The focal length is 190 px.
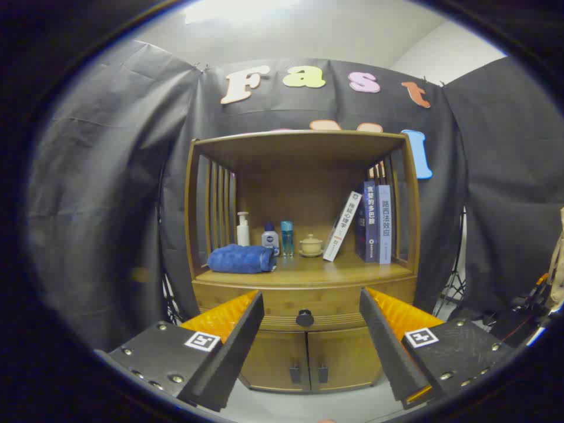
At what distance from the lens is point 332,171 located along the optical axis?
0.74 meters

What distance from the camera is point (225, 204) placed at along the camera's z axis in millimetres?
672

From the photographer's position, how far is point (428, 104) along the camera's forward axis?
0.75m

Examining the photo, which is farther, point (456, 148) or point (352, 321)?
point (456, 148)

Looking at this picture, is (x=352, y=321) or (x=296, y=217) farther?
(x=296, y=217)

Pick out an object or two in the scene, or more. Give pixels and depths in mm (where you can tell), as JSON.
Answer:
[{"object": "white pump bottle", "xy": [243, 229], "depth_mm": 679}, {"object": "folded blue towel", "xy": [242, 259], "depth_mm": 474}, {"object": "curved wooden drawer", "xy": [308, 308], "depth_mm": 367}, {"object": "small dark-capped white bottle", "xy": [269, 237], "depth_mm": 685}, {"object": "small beige lidded cup", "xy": [311, 245], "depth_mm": 641}, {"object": "black cloth wall", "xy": [97, 194]}]

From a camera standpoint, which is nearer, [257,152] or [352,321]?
[352,321]

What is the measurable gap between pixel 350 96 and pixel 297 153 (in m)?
0.63

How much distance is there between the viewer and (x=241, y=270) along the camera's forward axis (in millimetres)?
464

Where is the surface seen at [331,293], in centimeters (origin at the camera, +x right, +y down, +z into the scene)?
(9.9, 20.0, 36.5)

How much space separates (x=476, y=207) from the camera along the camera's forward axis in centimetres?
66.7

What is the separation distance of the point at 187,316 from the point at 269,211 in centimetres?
74.0

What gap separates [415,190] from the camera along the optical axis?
36.1 cm

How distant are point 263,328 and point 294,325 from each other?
7.5 cm

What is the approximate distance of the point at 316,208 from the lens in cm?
73.9

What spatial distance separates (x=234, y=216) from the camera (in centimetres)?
72.7

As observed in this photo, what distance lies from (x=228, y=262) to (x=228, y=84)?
3.468 feet

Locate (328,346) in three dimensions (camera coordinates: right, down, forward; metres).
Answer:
(0.096, 0.379, 0.348)
